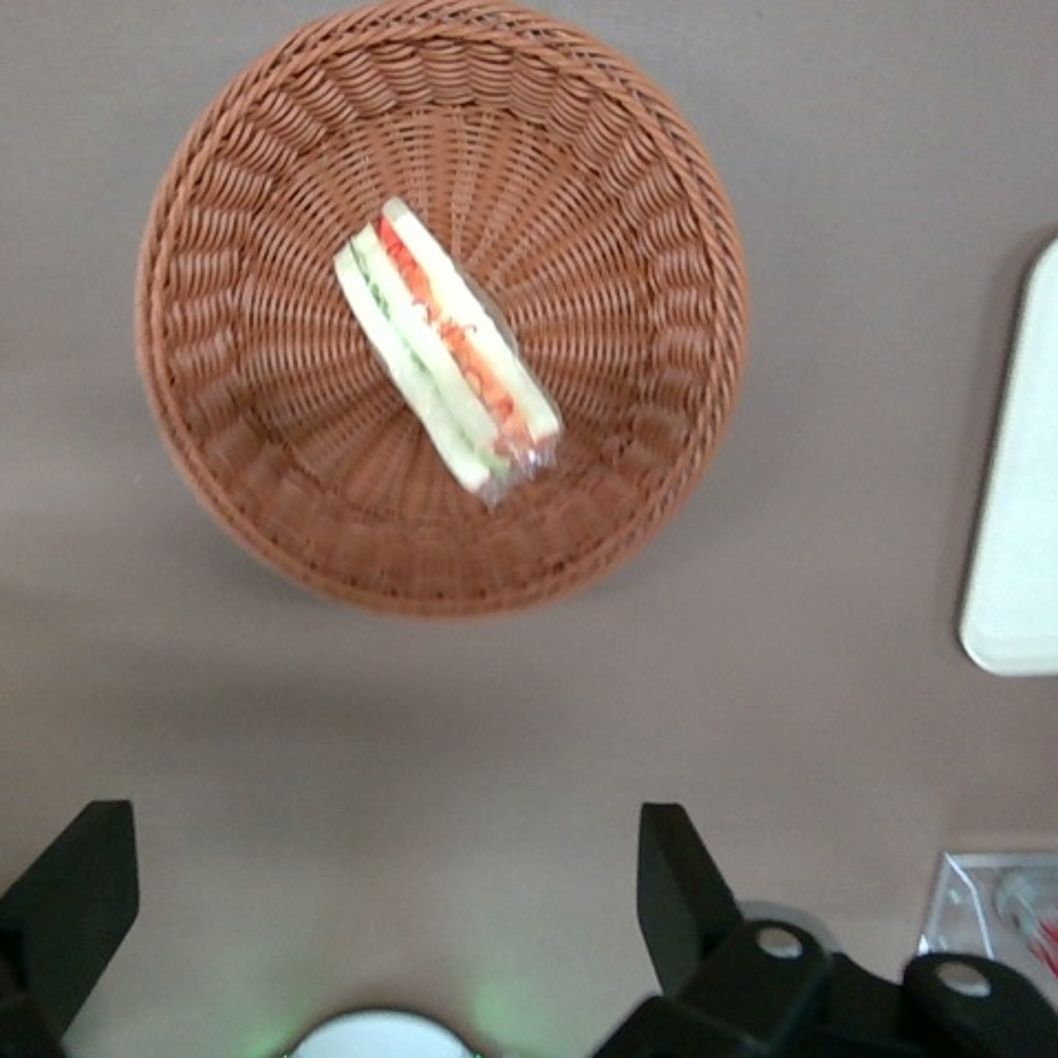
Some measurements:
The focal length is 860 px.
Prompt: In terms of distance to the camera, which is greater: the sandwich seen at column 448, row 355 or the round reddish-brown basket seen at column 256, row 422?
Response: round reddish-brown basket

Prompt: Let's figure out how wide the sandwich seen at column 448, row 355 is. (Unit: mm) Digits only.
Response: 51

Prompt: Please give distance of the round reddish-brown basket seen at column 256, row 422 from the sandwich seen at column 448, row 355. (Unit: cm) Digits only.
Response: 14.2

